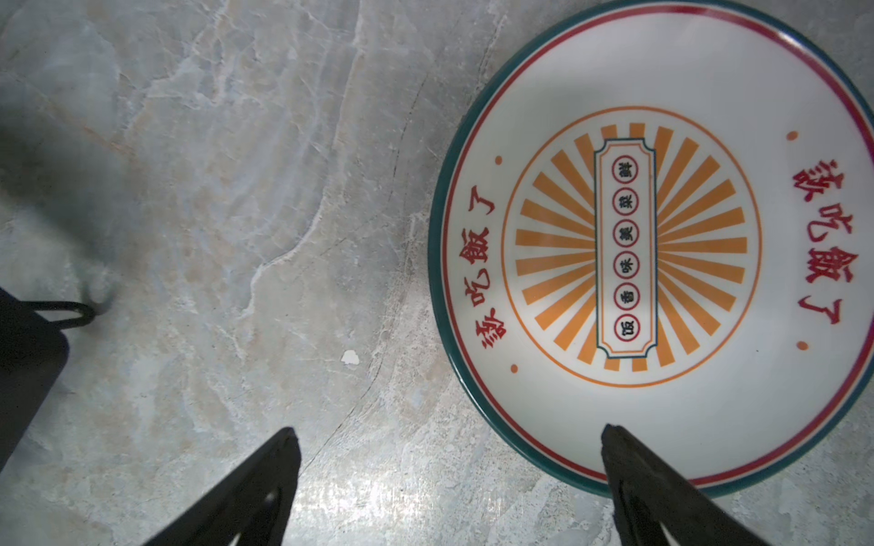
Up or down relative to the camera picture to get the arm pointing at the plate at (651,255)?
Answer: Up.
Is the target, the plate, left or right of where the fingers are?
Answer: Right.
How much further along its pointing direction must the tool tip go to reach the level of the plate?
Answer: Approx. 7.1 cm.
